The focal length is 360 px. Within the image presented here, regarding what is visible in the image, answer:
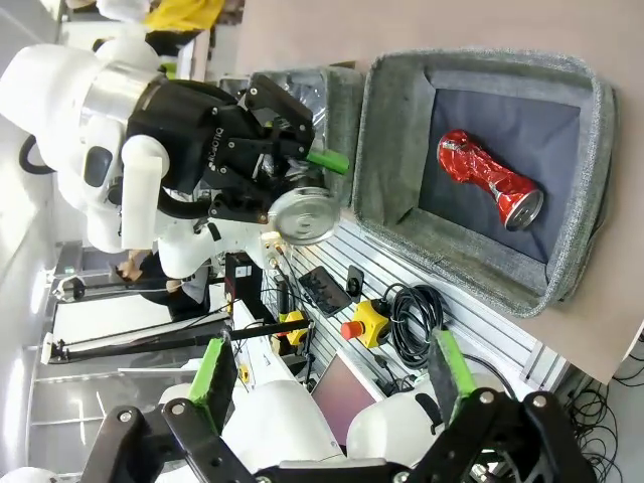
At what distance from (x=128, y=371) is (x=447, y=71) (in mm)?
3798

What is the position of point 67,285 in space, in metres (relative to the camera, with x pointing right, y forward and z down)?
(-1.744, 2.072, 0.252)

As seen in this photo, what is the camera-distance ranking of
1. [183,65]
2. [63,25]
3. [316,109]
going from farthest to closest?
[63,25], [183,65], [316,109]

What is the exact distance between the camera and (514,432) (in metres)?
0.086

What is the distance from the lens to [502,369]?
1.704ft

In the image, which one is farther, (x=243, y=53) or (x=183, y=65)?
(x=183, y=65)

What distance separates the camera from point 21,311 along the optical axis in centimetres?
292.3

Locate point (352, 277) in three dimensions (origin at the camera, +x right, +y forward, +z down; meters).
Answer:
(0.073, 0.867, 0.069)

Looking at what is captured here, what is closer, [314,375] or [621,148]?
[621,148]

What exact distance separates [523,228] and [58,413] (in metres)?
3.756

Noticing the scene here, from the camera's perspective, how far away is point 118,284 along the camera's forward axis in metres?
2.964

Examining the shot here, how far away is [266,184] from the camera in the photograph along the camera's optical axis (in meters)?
0.306

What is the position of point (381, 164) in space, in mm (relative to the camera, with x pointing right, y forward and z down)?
(80, 475, -112)

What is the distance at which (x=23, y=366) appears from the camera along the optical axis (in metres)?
2.693

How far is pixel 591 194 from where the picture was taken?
226mm

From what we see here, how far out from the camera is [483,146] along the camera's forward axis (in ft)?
1.239

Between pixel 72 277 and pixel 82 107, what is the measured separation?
8.064ft

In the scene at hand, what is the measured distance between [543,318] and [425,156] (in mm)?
253

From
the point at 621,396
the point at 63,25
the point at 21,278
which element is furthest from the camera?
the point at 63,25

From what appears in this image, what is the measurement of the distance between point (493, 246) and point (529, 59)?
20.6 cm

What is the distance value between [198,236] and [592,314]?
0.985 metres

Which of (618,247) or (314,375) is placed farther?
(314,375)

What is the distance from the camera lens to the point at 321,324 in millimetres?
964
